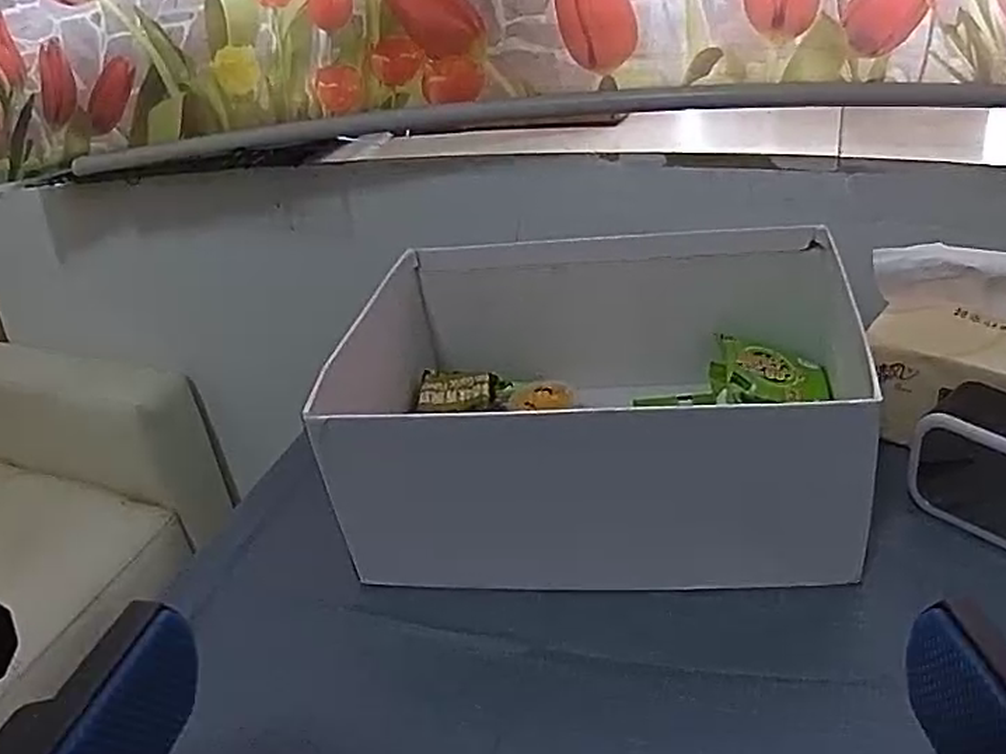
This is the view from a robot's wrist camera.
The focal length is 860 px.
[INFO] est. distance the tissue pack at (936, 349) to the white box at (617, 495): 21.8 centimeters
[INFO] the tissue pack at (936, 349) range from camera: 47.5 centimeters
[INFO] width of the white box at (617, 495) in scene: 27.7 centimeters
